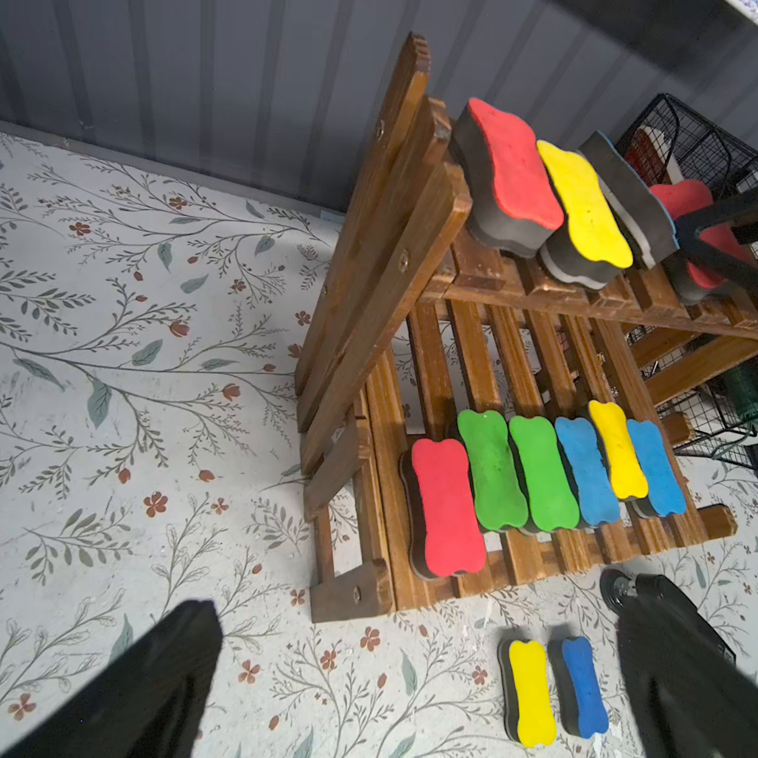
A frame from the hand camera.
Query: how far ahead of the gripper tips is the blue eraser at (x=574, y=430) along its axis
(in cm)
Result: Looks like 18.7cm.
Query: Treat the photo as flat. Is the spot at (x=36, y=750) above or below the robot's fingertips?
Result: The spot at (x=36, y=750) appears below the robot's fingertips in the photo.
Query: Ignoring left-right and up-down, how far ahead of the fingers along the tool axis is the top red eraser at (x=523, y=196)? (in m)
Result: About 0.122m along the axis.
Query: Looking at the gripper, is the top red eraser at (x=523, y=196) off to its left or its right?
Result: Right, judging by the image.
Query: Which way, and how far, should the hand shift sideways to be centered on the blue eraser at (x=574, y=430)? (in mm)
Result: Roughly 114mm right.
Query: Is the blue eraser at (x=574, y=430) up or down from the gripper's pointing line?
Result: The gripper should go down.
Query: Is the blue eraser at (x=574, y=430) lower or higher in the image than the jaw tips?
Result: The blue eraser at (x=574, y=430) is higher in the image.
